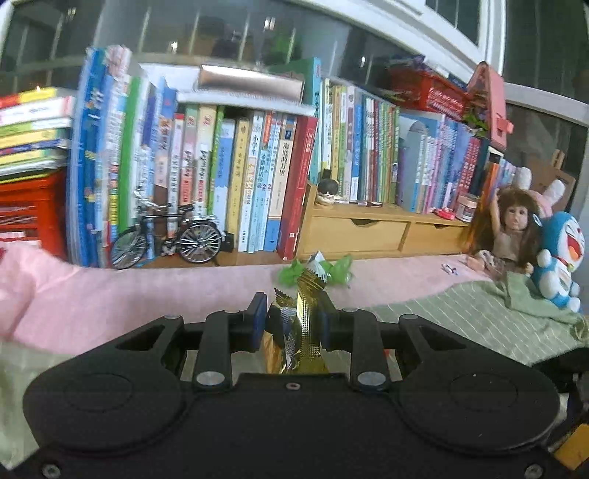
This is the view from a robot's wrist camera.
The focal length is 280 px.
Q: Pixel (466, 80) or pixel (203, 129): which one is nearer the camera? Answer in a sentence.
A: I'd say pixel (203, 129).
Q: Which one is more distant from the lens: pixel (97, 118) or pixel (435, 166)? Answer in a sentence.
A: It would be pixel (435, 166).
Q: Can you tell how far pixel (241, 157) is from the camera? No need to be exact. Answer in a sentence.
A: The depth is 41 cm.
Q: Is it the case that pixel (308, 235) lies farther from the camera than pixel (246, 60)?
A: nope
Q: Calculate the distance from pixel (203, 129) to pixel (435, 166). No need to be exact. Tell me briefly.
A: Best guess: 47 cm.
Q: How far is it from pixel (466, 80) over to pixel (97, 118)? No need to be exact. Tell me briefly.
A: approx 97 cm
